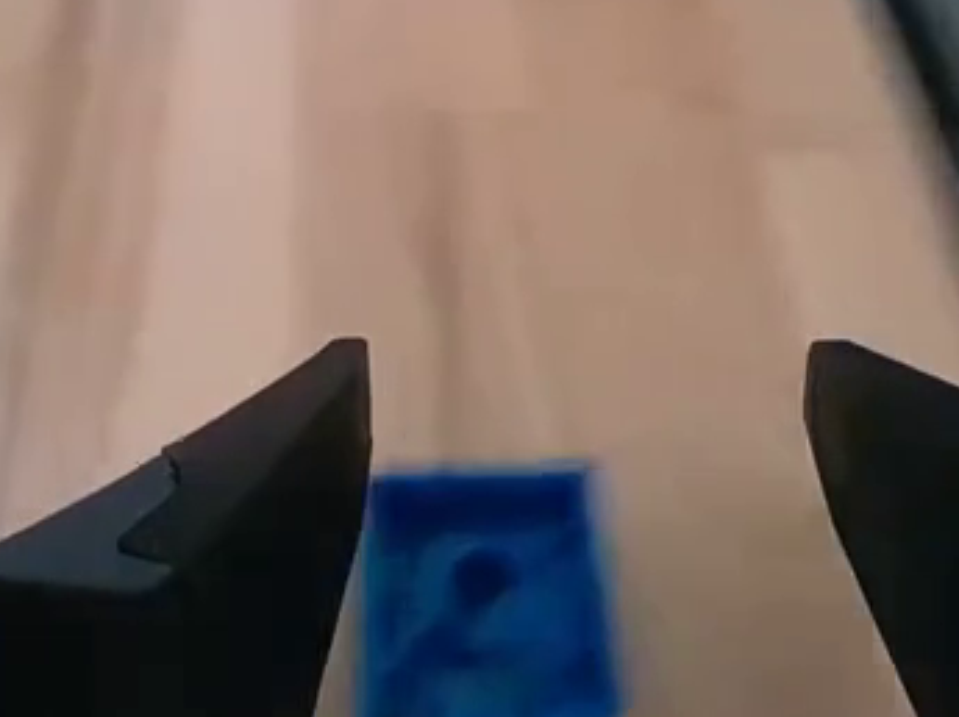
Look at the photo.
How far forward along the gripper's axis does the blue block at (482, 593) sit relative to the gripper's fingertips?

0.011 meters in the pointing direction.

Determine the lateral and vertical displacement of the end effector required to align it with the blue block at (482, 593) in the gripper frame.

Go 0.013 meters left and 0.039 meters down.

